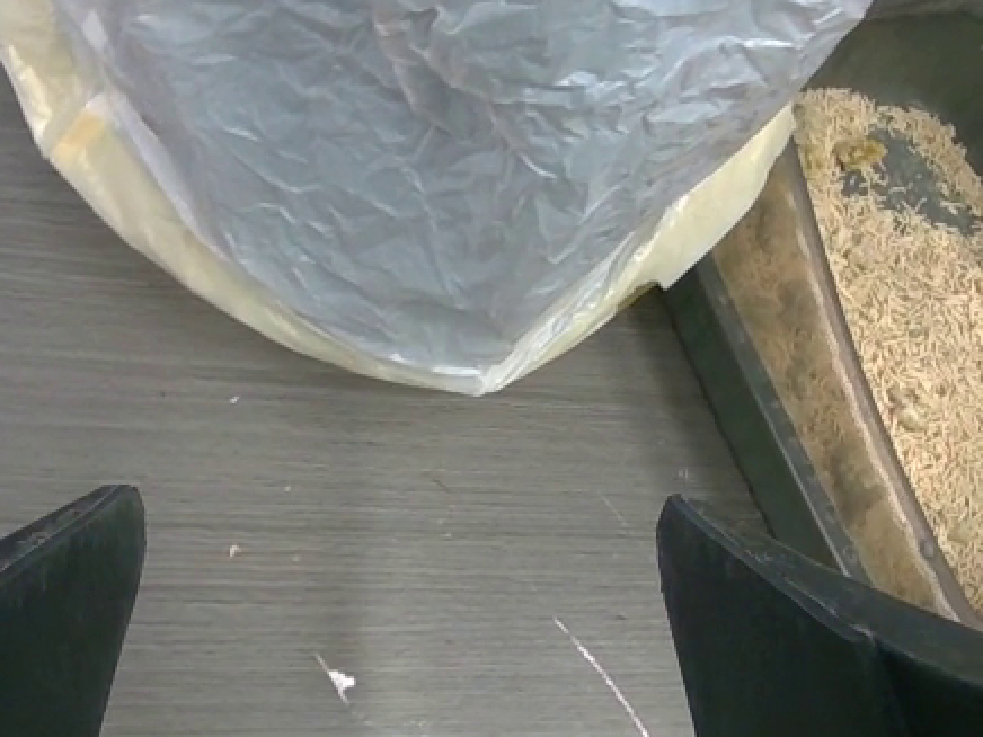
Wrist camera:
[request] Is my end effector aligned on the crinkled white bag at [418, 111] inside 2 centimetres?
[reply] Yes
